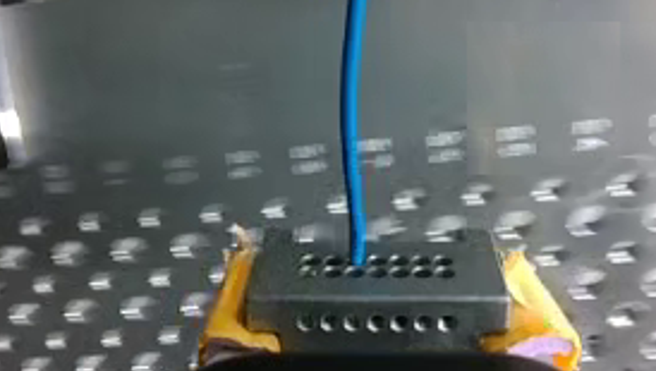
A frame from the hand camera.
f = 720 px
Compute the depth of pixel x=161, y=132 in camera coordinates. (in inches)
About 8.6 inches

Report the depth value at pixel x=233, y=73. (in inches)
About 8.2 inches

Please verify whether the lens is less than 3 inches from pixel x=451, y=120. Yes or no?
No

Estimate depth: pixel x=128, y=92. (in inches)
About 8.5 inches

Please estimate how far pixel x=161, y=132 lies from pixel x=233, y=73. (in inches)
About 1.2 inches

Depth to pixel x=164, y=8, please. (in inches)
About 8.1 inches

If I'm looking through this camera, how far away is pixel x=503, y=159? (in inches)
About 7.9 inches

